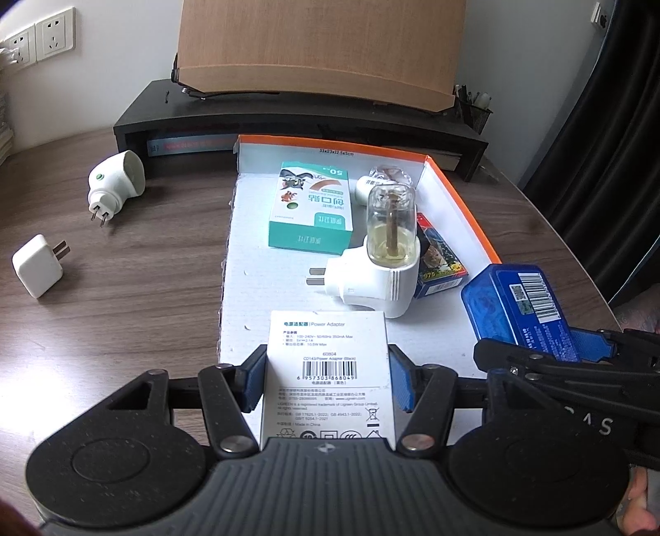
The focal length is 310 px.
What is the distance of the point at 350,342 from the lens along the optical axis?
14.1 cm

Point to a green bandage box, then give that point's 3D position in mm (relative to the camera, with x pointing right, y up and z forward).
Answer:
(312, 206), at (-14, 66, 263)

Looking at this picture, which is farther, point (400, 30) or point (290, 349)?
point (400, 30)

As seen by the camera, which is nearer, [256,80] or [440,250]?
[440,250]

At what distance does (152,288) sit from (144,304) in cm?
1.5

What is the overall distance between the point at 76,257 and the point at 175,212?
0.115 m

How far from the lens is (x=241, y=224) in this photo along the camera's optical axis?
11.02 inches

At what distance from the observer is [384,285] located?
20.2cm

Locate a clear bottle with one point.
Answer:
[386, 247]

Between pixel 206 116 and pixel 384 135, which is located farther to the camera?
pixel 384 135

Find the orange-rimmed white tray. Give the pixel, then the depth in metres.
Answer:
(248, 264), 0.251 metres

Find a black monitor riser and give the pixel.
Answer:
[289, 119]

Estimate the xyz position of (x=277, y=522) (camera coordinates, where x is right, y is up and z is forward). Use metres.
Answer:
(-0.008, -0.040, 0.039)

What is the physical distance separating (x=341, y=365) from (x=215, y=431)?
0.253 ft

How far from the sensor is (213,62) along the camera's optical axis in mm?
281

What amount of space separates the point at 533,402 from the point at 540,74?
83.1cm

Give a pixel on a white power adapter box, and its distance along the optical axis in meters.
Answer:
(328, 371), 0.133 meters

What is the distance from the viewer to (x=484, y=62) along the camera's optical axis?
0.467 m

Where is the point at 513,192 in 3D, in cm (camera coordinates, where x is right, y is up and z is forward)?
(33.6, 16.1, 46.8)

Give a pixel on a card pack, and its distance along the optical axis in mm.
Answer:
(439, 259), 270 mm

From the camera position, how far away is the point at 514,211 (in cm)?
41.8

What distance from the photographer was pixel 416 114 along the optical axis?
0.382 metres

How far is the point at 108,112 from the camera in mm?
374
